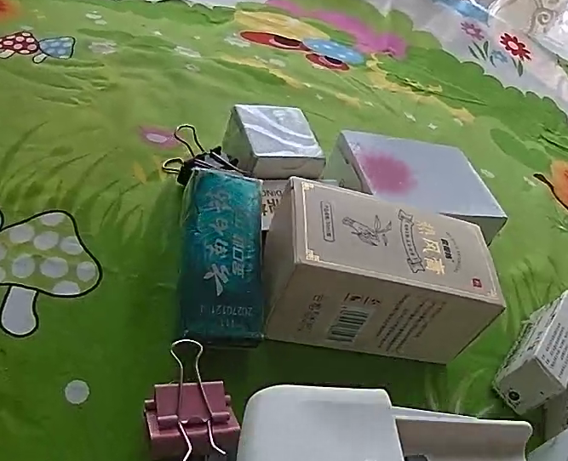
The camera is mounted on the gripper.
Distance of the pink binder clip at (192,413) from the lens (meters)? 0.171 m.
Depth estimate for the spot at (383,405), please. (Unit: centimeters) 11.1 cm.
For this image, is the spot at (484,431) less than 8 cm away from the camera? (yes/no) No.
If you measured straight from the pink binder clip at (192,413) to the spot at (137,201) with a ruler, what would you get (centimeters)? 12.1 cm.
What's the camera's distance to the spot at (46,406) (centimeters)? 17.1 cm.
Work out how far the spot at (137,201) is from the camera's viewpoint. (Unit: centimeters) 25.5 cm.
